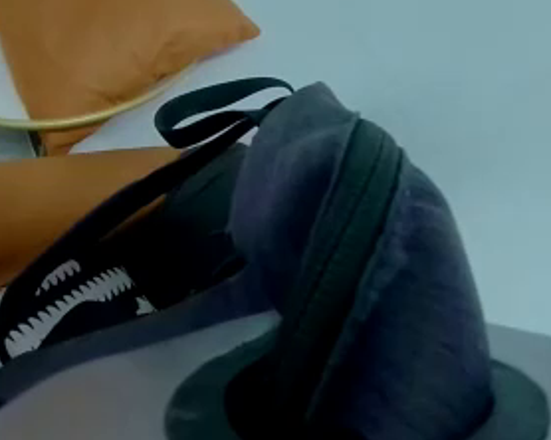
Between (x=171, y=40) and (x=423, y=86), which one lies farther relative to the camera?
(x=423, y=86)

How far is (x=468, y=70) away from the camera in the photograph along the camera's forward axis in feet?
1.38

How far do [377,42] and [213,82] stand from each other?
13.28 inches

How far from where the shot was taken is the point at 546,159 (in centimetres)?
42.1

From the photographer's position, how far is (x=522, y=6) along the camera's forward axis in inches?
13.44

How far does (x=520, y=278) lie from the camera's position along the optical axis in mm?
506

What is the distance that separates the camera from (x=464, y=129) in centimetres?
45.6

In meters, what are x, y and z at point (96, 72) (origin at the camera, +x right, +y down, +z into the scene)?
(-0.264, -0.195, 0.375)

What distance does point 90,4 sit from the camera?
1.168 feet

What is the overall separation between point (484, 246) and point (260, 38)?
61.0cm

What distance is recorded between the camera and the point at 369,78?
1.573ft

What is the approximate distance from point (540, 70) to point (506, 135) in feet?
0.49

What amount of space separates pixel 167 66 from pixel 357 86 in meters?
0.33

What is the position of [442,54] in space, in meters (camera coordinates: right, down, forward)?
(0.295, -0.293, 0.425)

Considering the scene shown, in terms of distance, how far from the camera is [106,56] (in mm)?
374

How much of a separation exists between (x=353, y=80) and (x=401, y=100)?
9.6 centimetres

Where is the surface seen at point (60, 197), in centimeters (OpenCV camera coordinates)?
(-27.2, -1.8, 35.4)

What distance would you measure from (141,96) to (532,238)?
75.5 cm

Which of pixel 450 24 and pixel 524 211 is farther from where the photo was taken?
pixel 524 211

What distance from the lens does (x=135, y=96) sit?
41.9 centimetres
